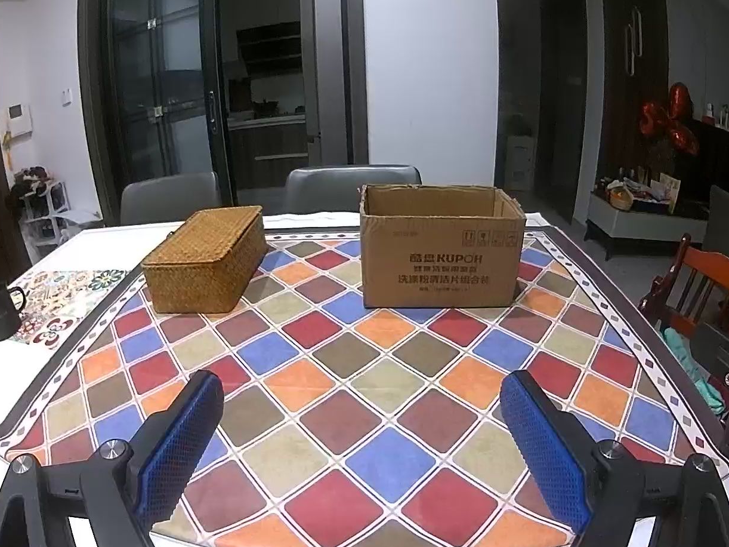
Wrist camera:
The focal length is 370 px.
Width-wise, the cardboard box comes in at 23.0 cm.
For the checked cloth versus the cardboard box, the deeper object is the cardboard box.
